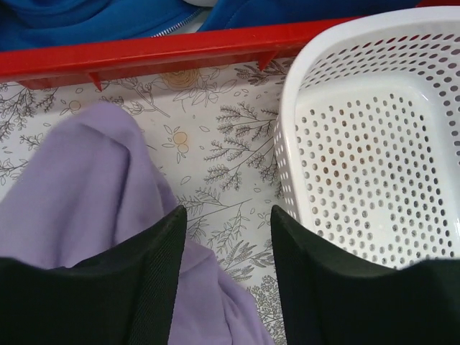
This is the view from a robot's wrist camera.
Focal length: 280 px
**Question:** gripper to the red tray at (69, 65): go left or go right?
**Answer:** left

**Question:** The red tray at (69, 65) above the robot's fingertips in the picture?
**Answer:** yes

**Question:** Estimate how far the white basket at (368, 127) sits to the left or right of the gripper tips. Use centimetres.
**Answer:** right: 14.5 cm

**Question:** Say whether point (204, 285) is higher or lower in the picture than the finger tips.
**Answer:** lower

